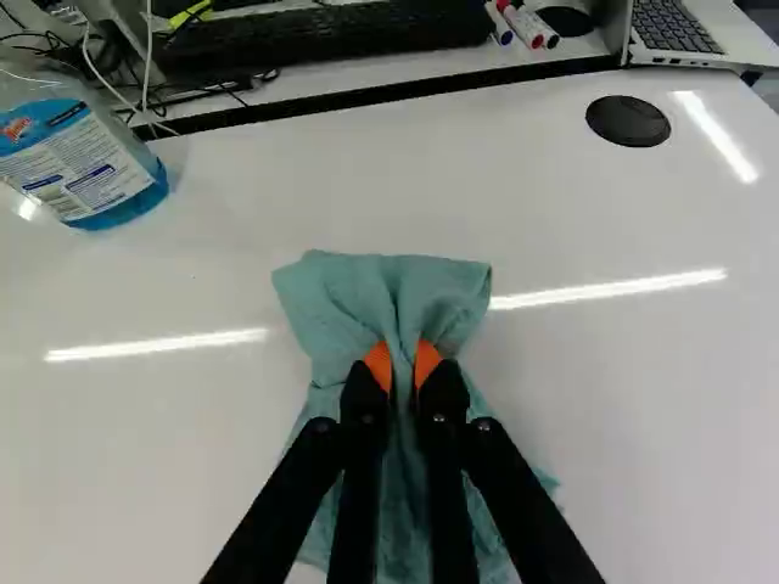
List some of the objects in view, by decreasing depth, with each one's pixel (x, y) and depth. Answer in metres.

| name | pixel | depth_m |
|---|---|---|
| whiteboard marker | [502, 33] | 0.376 |
| black keyboard | [255, 43] | 0.366 |
| black keyboard | [663, 24] | 0.365 |
| black computer mouse | [620, 119] | 0.318 |

